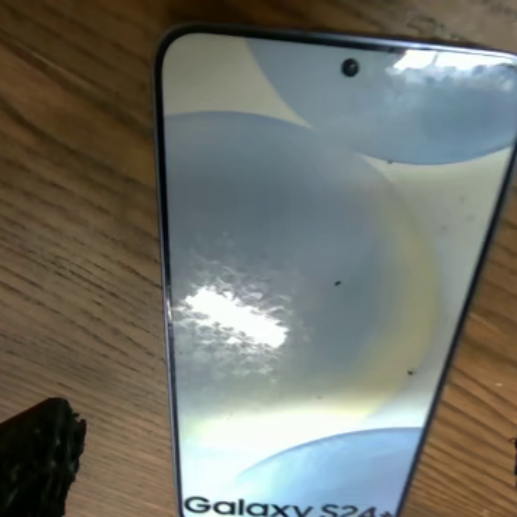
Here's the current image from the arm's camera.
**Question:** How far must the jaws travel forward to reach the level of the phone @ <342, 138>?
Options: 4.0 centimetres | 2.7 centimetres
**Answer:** 2.7 centimetres

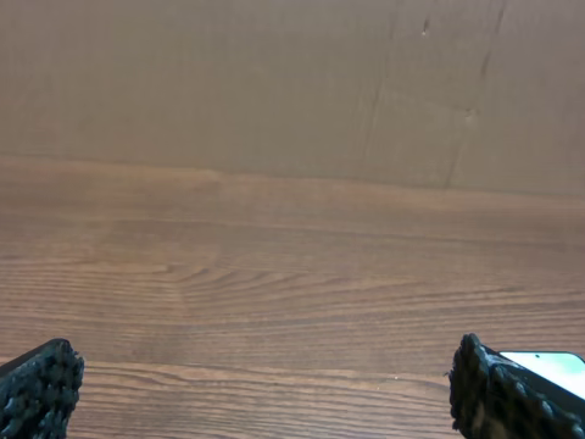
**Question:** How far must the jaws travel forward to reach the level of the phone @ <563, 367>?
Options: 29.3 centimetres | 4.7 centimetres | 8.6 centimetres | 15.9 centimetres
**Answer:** 15.9 centimetres

